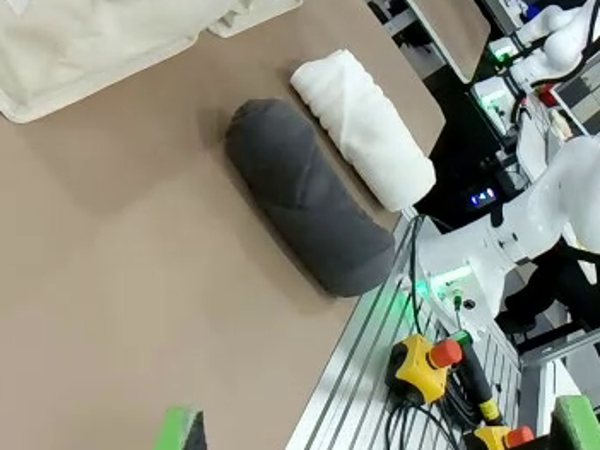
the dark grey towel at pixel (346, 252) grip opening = 7.5 cm
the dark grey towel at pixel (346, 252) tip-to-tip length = 21.1 cm
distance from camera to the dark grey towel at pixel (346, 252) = 57.0 cm
